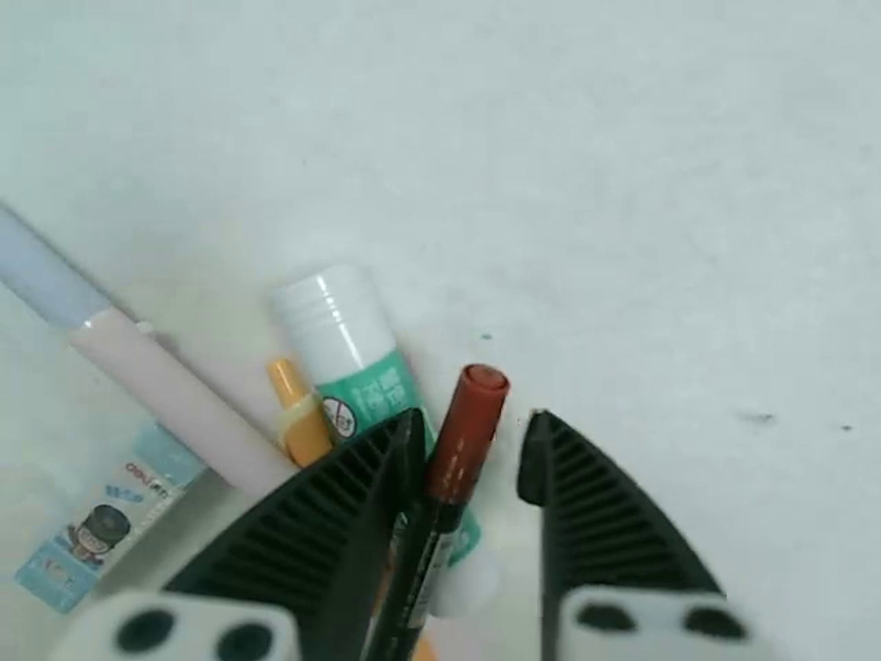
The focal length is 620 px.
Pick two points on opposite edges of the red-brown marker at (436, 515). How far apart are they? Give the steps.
Physical size: about 1.1 cm
Edge pixels: (412, 507), (459, 524)
Apparent size = sqrt((459 - 412)^2 + (524 - 507)^2) = 50 px
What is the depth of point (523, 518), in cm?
15.4
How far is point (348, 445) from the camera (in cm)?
11.2
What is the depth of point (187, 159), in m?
0.13
